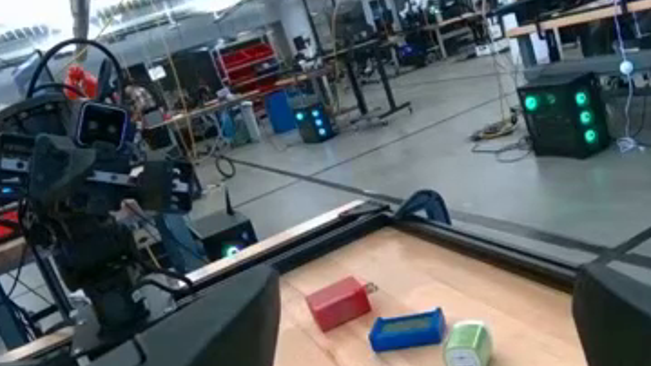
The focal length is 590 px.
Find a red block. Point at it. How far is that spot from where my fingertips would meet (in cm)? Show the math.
Where the fingertips would meet: pixel (435, 291), depth: about 10.9 cm
Red block: pixel (338, 303), depth: about 58.6 cm
Ahead = object depth - fingertip depth = 58.6 - 10.9 = 47.7 cm
Right of the fingertips: about -5.0 cm
Down from the fingertips: about 9.4 cm
Straight-line distance = sqrt(ahead^2 + right^2 + down^2) = sqrt(47.7^2 + (-5.0)^2 + 9.4^2) = 48.9 cm
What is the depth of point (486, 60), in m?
5.741
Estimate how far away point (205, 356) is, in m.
0.073
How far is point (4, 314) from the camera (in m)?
1.783
